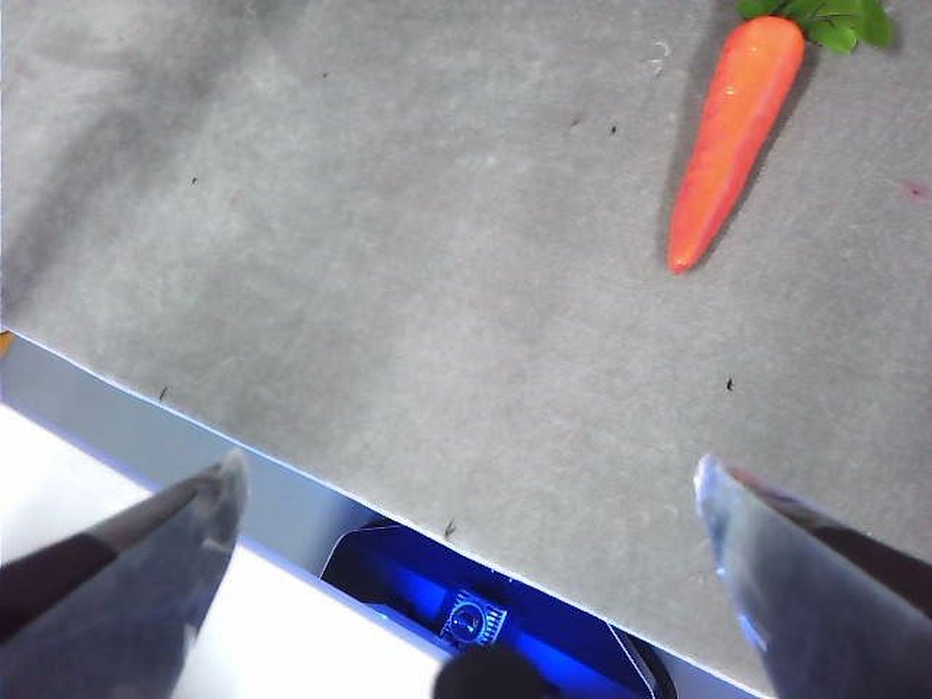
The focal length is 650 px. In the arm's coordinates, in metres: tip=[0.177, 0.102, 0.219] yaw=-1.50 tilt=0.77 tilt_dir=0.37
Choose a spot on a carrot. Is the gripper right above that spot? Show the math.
Carrot: at (762, 54)
Where the gripper would land: (590, 546)
Offset right in the image ≈ 0.104 m
Offset up in the image ≈ 0.240 m
Image right, in the arm's axes = (cos(yaw), sin(yaw)) = (cos(-1.50), sin(-1.50)) = (0.071, -0.997)
Image up, in the arm's axes = (-sin(yaw), cos(yaw)) = (0.997, 0.071)
Move = offset right * image right + offset up * image up = 0.104 * (0.071, -0.997) + 0.240 * (0.997, 0.071) = (0.247, -0.087) m
Goal = tip + move = (0.177, 0.102) + (0.247, -0.087) = (0.424, 0.015) m
Distance to move = sqrt(0.247^2 + (-0.087)^2) = 0.262 m
Lined up (within 0.02 m)? 0.262 >= 0.02, so no
